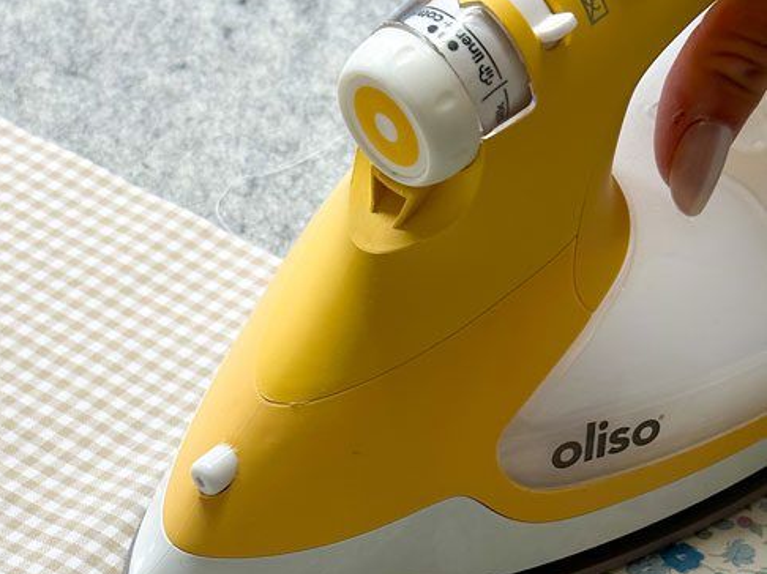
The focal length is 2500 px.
Q: Would you mind estimating how wide the white plastic knob at <407, 108> is (centimeters)? Number only.
A: 2.3
